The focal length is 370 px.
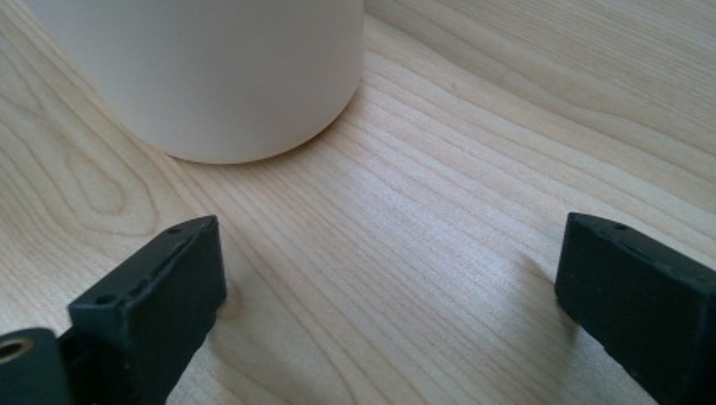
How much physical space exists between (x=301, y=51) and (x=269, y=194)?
0.153 ft

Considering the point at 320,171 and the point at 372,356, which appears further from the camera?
the point at 320,171

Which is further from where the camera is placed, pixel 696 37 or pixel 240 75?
pixel 696 37

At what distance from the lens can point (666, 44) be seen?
5.59 inches

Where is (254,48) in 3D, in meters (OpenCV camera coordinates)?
(-0.021, -0.032, 0.075)

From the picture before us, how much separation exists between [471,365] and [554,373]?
0.065 feet

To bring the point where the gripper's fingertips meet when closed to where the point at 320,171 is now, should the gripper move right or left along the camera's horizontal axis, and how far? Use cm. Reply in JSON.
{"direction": "left", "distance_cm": 2.1}

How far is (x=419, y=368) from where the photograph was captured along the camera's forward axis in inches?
3.49

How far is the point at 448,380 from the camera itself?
0.287ft

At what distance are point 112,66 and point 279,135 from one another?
42 millimetres

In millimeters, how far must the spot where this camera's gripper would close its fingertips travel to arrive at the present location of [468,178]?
29

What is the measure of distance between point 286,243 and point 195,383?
4.0 cm

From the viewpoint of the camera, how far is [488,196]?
0.111m

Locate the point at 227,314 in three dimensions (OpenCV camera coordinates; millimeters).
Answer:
(-34, 29, 95)

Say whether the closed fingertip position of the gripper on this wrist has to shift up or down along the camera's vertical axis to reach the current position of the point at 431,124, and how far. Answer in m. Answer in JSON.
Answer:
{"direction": "up", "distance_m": 0.033}

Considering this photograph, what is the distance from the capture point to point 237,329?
0.093 meters

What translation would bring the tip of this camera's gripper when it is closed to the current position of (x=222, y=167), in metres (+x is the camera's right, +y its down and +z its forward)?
(-0.052, -0.017, 0.003)

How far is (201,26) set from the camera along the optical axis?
0.063 metres

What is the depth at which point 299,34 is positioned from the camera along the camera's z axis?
7.6cm

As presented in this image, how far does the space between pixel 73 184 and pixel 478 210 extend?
0.124m

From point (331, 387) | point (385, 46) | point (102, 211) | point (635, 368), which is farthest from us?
point (385, 46)

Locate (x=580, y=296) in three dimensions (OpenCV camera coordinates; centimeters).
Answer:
(4.7, 2.0, 7.7)

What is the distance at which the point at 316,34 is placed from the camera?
0.078 m

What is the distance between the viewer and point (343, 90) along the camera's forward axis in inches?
4.11

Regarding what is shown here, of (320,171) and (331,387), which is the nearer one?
(331,387)

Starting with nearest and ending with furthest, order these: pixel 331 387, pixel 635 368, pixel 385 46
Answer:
1. pixel 635 368
2. pixel 331 387
3. pixel 385 46

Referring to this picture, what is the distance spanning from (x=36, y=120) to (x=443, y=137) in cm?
13.8
